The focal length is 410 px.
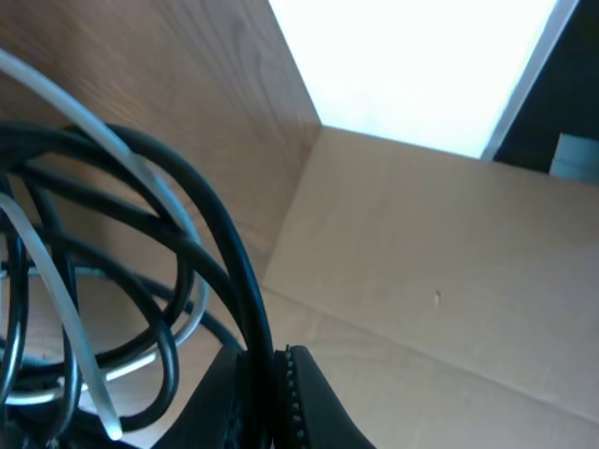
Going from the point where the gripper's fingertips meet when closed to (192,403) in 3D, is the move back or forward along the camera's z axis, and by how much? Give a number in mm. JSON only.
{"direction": "back", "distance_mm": 30}

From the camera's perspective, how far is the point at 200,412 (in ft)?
0.205

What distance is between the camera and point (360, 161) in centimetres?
94.3

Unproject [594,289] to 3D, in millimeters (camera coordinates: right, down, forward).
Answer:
(526, 117, 765)

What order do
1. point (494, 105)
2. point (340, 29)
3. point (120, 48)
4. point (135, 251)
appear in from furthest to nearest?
point (494, 105), point (340, 29), point (135, 251), point (120, 48)

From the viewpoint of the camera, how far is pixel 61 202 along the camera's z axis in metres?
0.357

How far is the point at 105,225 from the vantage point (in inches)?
16.55

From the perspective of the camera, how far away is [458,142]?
2.771ft

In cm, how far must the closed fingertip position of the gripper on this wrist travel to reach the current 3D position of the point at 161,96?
41.9

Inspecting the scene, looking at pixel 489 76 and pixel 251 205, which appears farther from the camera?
pixel 251 205

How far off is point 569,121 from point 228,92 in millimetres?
599

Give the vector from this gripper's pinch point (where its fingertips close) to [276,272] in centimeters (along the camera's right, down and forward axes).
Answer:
(-4.7, 7.7, 84.1)

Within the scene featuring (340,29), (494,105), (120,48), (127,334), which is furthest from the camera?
(494,105)

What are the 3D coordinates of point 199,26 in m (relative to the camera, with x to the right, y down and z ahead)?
(-0.119, -0.233, 0.466)

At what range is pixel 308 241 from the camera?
931 millimetres

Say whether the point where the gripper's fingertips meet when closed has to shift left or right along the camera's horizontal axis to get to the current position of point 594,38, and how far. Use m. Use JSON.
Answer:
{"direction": "right", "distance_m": 0.388}

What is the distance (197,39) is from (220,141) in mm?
153

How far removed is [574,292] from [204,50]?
2.480 ft

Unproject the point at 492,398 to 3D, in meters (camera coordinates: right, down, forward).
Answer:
(0.354, 0.321, 0.774)

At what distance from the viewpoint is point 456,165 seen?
88.3 centimetres

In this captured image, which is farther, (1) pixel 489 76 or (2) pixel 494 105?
(2) pixel 494 105

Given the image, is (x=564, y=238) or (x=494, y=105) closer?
(x=494, y=105)

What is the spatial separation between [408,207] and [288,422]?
85.4cm

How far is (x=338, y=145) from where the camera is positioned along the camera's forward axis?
96.5cm

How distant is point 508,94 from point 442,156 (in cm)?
25.2

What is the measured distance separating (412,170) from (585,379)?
1.614ft

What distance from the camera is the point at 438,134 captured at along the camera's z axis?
836mm
